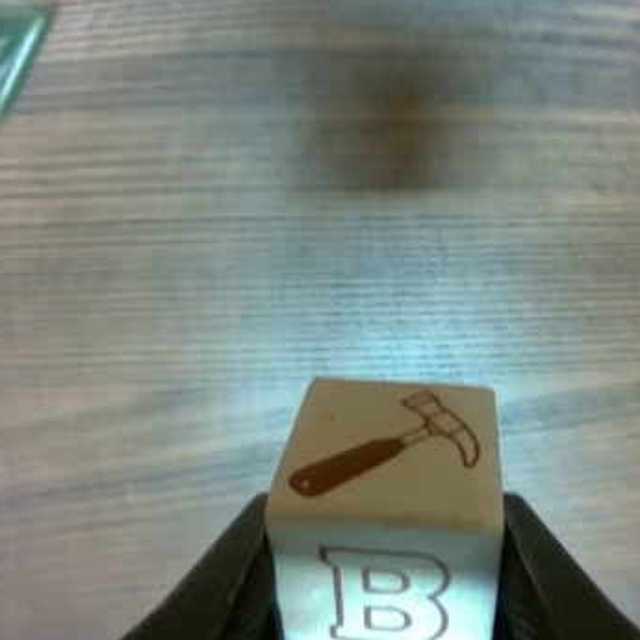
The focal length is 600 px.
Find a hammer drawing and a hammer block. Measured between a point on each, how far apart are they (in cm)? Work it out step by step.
Hammer drawing: pixel (334, 470), depth: about 8.5 cm
Hammer block: pixel (383, 505), depth: about 7.9 cm
Offset across the image: about 0.7 cm
Depth offset = 8.5 - 7.9 = 0.6 cm
Total distance = sqrt(offset across the image^2 + depth offset^2) = sqrt(0.7^2 + 0.6^2) = 0.9 cm
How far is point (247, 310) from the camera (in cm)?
16.9
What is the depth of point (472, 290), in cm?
16.5
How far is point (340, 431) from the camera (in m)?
0.092
